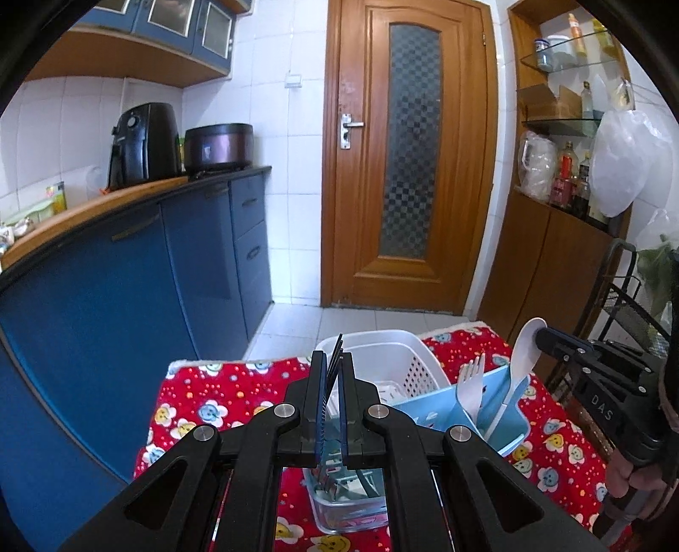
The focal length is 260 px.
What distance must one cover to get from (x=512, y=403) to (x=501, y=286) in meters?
1.116

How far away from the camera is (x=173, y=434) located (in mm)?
244

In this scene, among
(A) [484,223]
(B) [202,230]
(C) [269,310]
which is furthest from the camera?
(C) [269,310]

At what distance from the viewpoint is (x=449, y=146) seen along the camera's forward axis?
1051 millimetres

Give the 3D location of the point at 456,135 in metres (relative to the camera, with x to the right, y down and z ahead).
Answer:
(0.595, -0.759, 1.016)

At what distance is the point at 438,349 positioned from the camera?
38.9 cm

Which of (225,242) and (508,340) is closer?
(225,242)

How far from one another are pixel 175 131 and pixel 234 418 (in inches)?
35.59

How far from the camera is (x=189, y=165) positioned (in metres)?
0.884

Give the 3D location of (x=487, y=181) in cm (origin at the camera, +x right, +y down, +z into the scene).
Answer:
(78.7, -56.5, 109.4)

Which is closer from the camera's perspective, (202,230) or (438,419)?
(438,419)

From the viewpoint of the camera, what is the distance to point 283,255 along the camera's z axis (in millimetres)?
1410

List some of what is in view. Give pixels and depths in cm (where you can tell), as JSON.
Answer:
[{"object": "blue caddy", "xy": [429, 407], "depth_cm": 17.6}, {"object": "white basket", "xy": [382, 352], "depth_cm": 32.4}, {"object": "white plastic fork", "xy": [471, 382], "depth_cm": 17.1}, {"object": "small clear box", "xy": [339, 515]}, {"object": "white spoon", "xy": [524, 347], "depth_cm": 17.5}, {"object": "soft red cloth", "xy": [221, 395], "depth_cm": 31.1}]

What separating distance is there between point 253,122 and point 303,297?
1.013 meters

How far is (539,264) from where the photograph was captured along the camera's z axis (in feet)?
2.593

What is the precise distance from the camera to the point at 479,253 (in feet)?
4.223

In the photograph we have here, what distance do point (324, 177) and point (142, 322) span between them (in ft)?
3.324

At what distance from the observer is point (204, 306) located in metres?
0.769
